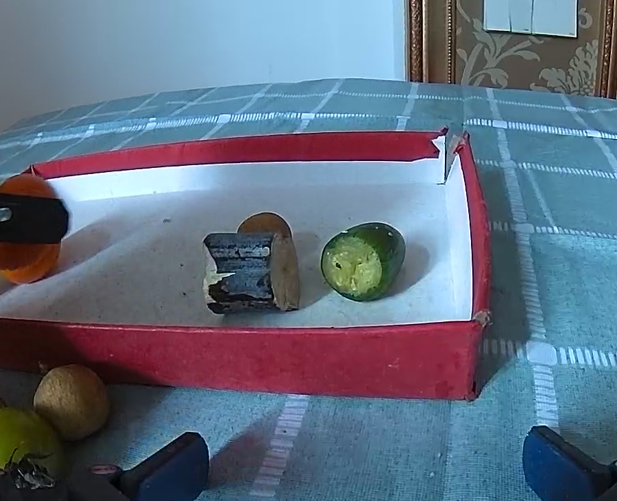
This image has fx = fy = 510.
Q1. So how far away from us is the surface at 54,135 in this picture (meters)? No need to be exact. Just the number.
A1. 0.57

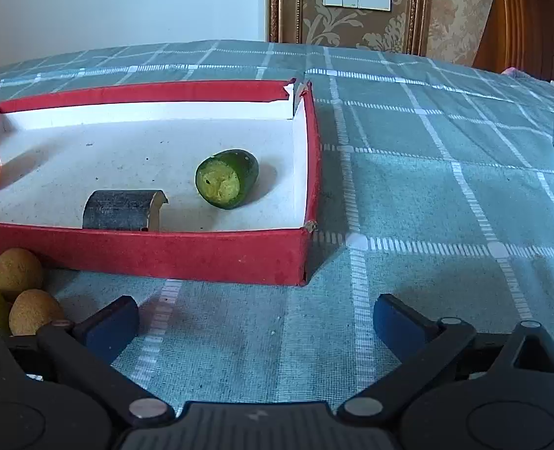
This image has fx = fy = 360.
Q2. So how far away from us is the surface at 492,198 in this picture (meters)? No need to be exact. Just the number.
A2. 0.23

